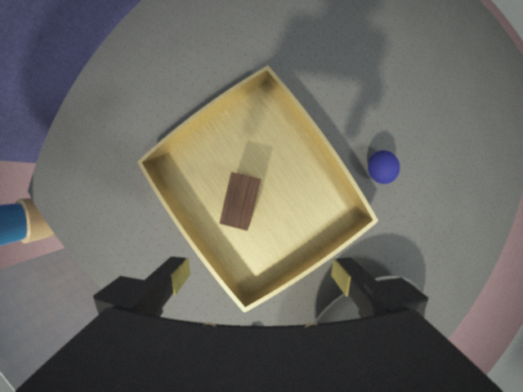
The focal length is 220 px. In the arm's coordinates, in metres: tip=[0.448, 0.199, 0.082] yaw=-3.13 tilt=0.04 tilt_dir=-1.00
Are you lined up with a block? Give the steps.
Block: at (239, 201)
Spot straight below the gripper: (263, 232)
Gap right in the image: about -0.023 m
Gap up in the image: about 0.039 m
Image right, in the arm's axes = (cos(yaw), sin(yaw)) = (cos(-3.13), sin(-3.13)) = (-1.000, -0.012)
Image up, in the arm's axes = (-sin(yaw), cos(yaw)) = (0.012, -1.000)
Move = gap right * image right + gap up * image up = -0.023 * (-1.000, -0.012) + 0.039 * (0.012, -1.000) = (0.023, -0.039) m
New position = tip + move = (0.448, 0.199) + (0.023, -0.039) = (0.471, 0.160) m
Length of the move = sqrt(0.023^2 + (-0.039)^2) = 0.045 m
Lined up (within 0.02 m)? 0.045 >= 0.02, so no
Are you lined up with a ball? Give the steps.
Ball: at (383, 167)
Spot straight below the gripper: (263, 232)
Gap right in the image: about 0.130 m
Gap up in the image: about 0.076 m
Image right, in the arm's axes = (cos(yaw), sin(yaw)) = (cos(-3.13), sin(-3.13)) = (-1.000, -0.012)
Image up, in the arm's axes = (-sin(yaw), cos(yaw)) = (0.012, -1.000)
Move = gap right * image right + gap up * image up = 0.130 * (-1.000, -0.012) + 0.076 * (0.012, -1.000) = (-0.129, -0.078) m
New position = tip + move = (0.448, 0.199) + (-0.129, -0.078) = (0.319, 0.121) m
Length of the move = sqrt((-0.129)^2 + (-0.078)^2) = 0.151 m
Lined up (within 0.02 m)? 0.151 >= 0.02, so no
